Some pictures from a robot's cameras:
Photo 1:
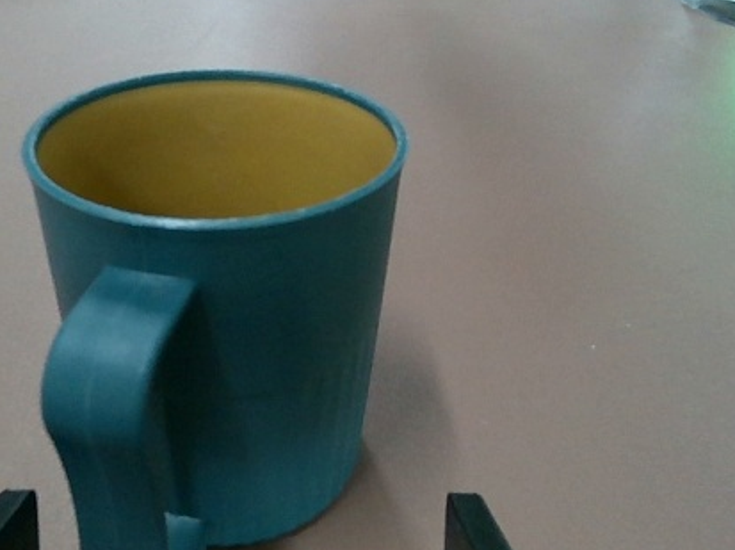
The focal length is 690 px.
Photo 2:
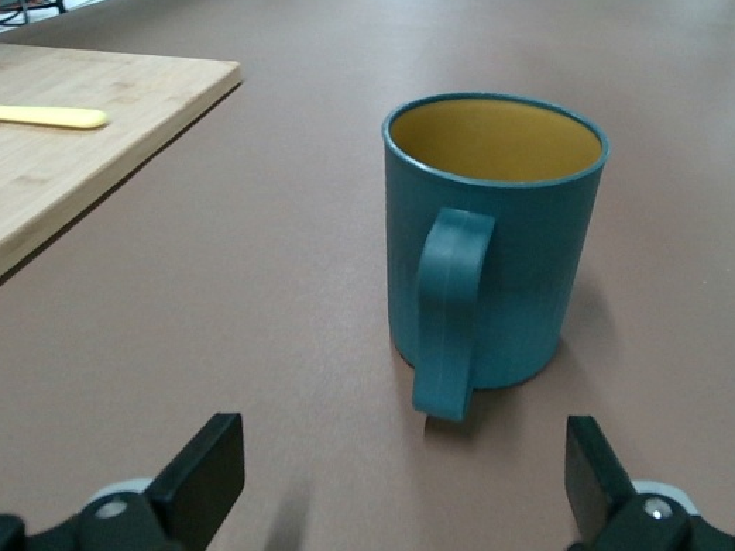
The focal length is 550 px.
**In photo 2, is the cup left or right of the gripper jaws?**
right

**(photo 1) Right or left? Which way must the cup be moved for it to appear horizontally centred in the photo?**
right

